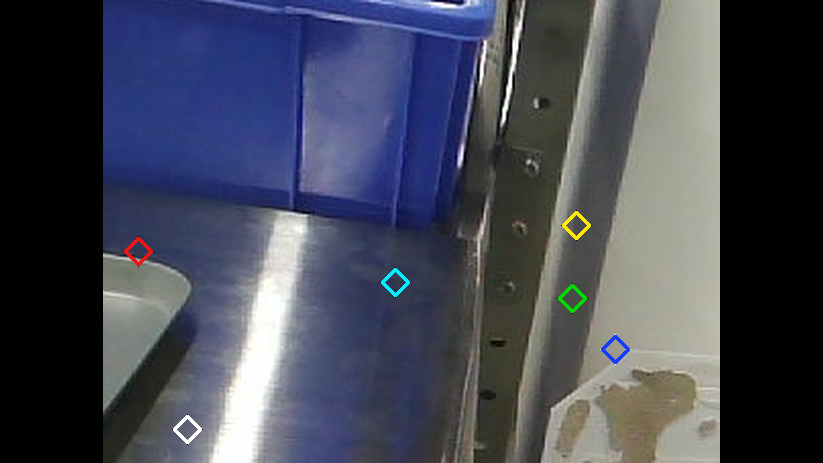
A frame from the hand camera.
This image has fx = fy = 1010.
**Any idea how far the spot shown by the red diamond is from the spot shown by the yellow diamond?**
0.468 metres.

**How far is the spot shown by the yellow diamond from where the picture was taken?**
0.906 metres.

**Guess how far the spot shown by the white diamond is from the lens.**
0.391 metres.

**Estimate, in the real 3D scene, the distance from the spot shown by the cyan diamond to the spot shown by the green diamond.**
0.396 metres.

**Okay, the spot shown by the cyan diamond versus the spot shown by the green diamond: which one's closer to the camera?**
The spot shown by the cyan diamond.

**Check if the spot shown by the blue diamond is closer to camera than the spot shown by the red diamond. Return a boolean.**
False

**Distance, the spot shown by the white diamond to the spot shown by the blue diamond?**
0.551 metres.

